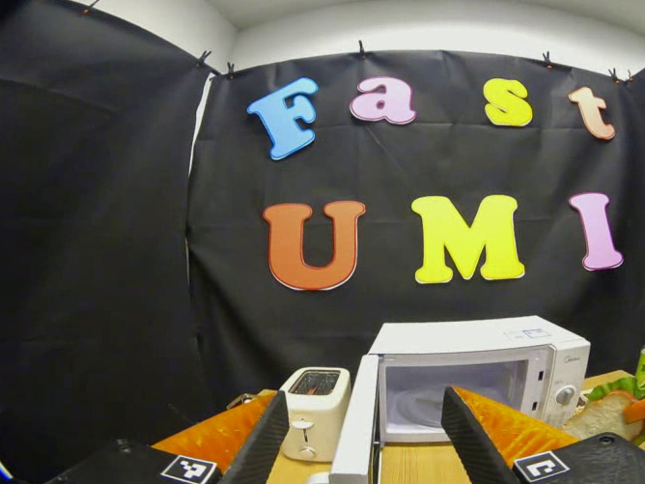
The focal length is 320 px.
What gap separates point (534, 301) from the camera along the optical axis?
73.0 centimetres

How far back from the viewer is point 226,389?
86.5 cm

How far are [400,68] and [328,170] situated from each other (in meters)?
0.558

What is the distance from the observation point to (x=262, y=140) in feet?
3.239

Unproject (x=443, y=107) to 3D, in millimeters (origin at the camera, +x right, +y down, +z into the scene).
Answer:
(393, -533, 909)

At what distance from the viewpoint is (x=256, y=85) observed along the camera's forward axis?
1047 millimetres

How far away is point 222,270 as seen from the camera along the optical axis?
2.974 feet

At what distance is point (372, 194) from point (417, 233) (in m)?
0.187

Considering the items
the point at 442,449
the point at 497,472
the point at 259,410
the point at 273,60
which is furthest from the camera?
the point at 273,60

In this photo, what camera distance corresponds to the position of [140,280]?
0.757m

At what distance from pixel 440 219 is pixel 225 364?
836mm

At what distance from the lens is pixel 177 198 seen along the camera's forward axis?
0.900 meters

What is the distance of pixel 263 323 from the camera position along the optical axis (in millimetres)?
871

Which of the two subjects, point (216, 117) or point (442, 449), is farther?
point (216, 117)

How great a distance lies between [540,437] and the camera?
0.067m

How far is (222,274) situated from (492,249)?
811 millimetres

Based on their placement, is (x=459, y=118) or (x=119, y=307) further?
(x=459, y=118)

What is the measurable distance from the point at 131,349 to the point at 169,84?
96.6cm

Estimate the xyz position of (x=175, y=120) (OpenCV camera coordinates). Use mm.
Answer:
(-518, -472, 900)

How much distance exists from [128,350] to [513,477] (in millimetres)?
902

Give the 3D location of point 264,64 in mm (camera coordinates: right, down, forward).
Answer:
(-294, -900, 1157)

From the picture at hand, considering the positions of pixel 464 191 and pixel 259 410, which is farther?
pixel 464 191

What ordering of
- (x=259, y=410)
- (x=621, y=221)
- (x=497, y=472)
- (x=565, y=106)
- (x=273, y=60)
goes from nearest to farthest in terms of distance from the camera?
(x=497, y=472)
(x=259, y=410)
(x=621, y=221)
(x=565, y=106)
(x=273, y=60)
